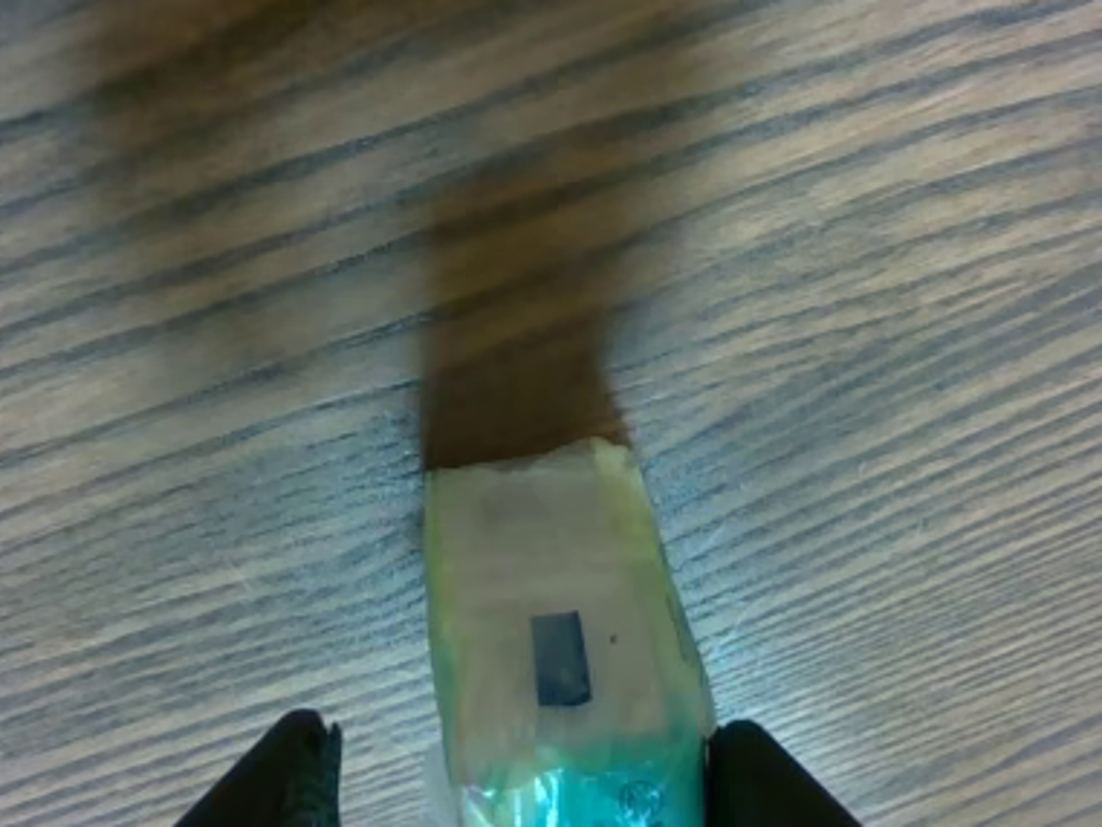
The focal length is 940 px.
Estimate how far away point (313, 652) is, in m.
0.14
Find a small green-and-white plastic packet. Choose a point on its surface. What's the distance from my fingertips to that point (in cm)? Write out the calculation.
Where the fingertips would meet: at (548, 766), depth ≈ 9.5 cm
Small green-and-white plastic packet: at (574, 701), depth ≈ 9.3 cm
Ahead = object depth − fingertip depth = 9.3 − 9.5 = -0.2 cm
Right of the fingertips ≈ 0.3 cm
Down from the fingertips ≈ -0.7 cm
Distance = √(ahead² + right² + down²) = √((-0.2)² + 0.3² + (-0.7)²) = 0.8 cm
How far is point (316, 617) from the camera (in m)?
0.14
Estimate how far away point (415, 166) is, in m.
0.11
